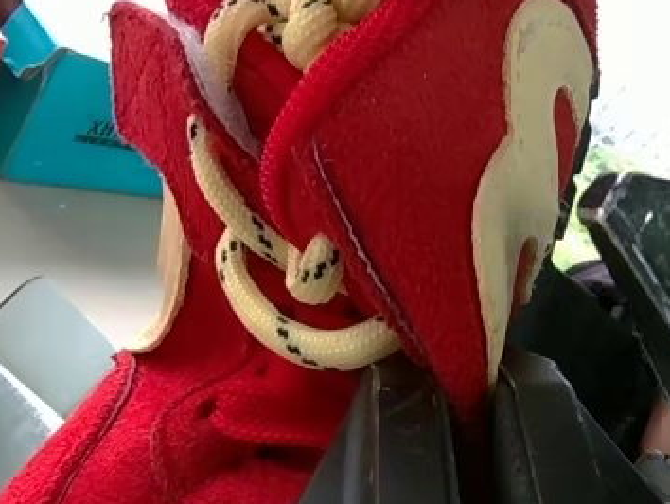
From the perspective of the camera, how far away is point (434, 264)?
7.7 centimetres

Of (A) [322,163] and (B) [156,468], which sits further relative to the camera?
(B) [156,468]

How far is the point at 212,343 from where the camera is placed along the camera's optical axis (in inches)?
4.45

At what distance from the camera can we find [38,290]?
0.24 metres

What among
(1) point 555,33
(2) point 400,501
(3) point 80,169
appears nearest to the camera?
(2) point 400,501

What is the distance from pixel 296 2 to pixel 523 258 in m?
0.04

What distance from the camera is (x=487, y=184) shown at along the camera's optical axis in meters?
0.08

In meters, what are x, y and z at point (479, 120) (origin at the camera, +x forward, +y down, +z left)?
(0.081, -0.014, -0.016)

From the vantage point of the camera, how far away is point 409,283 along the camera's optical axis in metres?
0.08

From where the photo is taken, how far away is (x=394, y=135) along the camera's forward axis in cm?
7.7

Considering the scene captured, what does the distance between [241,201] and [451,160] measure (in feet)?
0.09

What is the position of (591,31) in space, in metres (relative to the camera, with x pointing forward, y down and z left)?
(0.100, -0.029, -0.034)

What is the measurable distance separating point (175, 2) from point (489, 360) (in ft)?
0.20

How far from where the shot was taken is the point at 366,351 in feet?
0.28

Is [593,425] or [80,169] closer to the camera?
[593,425]

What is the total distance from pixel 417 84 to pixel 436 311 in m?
0.02

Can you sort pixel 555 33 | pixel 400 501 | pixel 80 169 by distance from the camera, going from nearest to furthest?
pixel 400 501
pixel 555 33
pixel 80 169

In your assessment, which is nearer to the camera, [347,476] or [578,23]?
[347,476]

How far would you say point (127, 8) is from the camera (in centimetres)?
10.5

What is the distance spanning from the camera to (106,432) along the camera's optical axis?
11.0 cm

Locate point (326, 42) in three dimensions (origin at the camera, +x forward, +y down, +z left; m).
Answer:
(0.083, -0.022, 0.001)

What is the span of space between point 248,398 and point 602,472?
2.03 inches

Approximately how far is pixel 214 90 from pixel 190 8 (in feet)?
0.05
